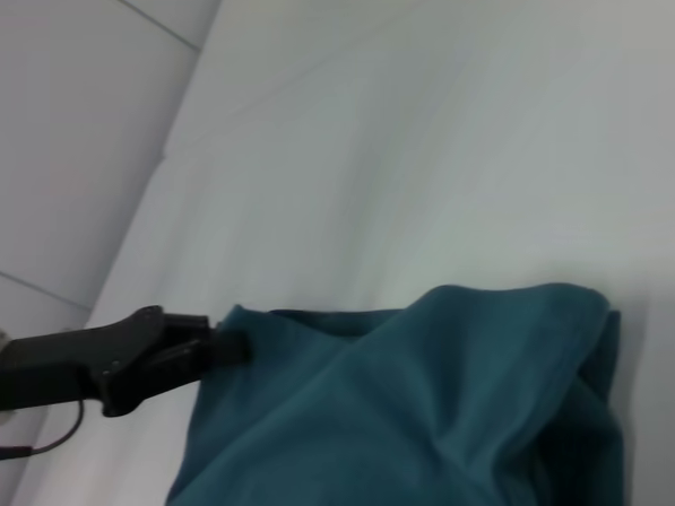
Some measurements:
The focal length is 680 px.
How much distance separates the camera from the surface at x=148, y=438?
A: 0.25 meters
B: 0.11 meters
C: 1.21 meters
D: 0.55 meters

D

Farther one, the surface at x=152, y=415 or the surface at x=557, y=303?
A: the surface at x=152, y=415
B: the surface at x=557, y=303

A

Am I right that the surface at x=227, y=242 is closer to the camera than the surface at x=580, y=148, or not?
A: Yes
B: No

B

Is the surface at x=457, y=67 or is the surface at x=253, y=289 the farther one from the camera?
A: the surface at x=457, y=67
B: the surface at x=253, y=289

B

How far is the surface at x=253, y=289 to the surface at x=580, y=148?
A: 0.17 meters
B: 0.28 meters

B

